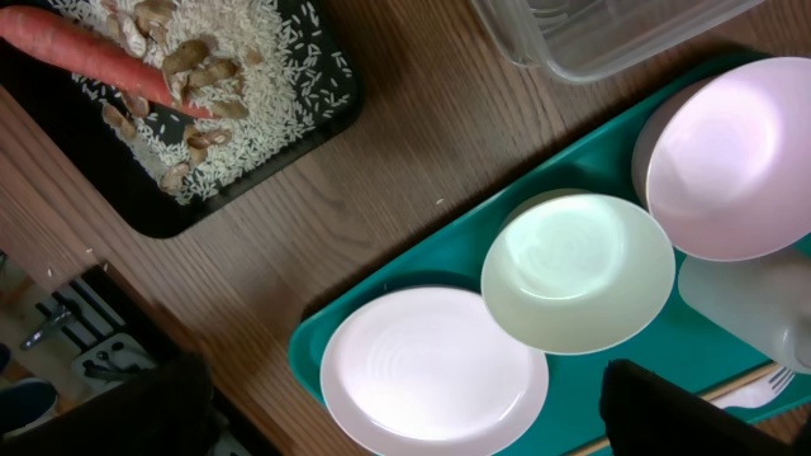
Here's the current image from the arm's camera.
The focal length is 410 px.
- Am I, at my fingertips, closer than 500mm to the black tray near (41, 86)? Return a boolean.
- True
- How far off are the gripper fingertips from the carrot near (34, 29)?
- Roughly 31.0cm.
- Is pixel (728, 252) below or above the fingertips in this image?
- Above.
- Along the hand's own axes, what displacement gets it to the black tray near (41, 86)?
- Left by 24.4cm; up by 3.8cm; forward by 21.5cm.
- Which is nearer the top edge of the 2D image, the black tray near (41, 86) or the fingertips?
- The black tray near (41, 86).
